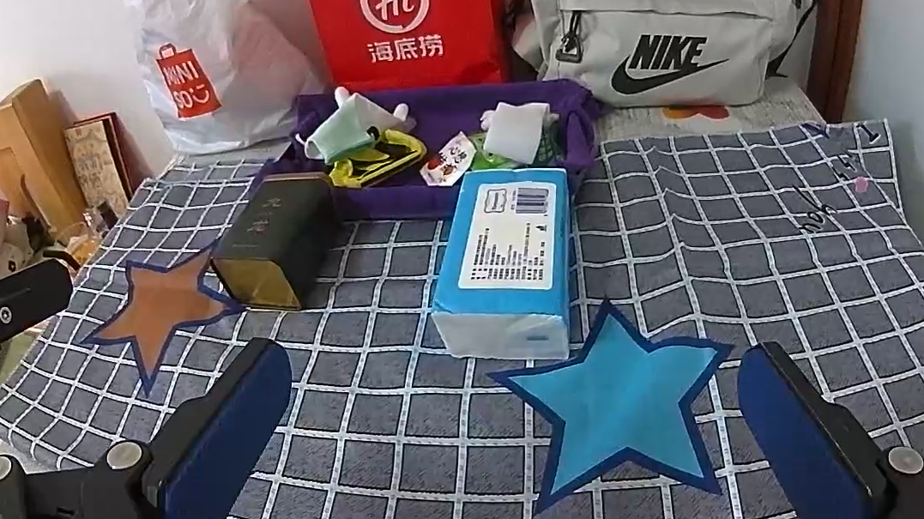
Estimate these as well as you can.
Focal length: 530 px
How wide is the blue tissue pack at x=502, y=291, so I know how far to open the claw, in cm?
It measures about 8.8 centimeters.
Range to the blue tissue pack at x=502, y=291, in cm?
It's 34.7 centimeters away.
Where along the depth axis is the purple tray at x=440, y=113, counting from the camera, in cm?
Approximately 64.7 centimeters.
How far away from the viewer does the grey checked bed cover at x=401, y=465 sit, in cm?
It's roughly 30.5 centimeters from the lens.
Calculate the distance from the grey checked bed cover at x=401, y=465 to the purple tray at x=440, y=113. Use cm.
Close to 43.9 centimeters.
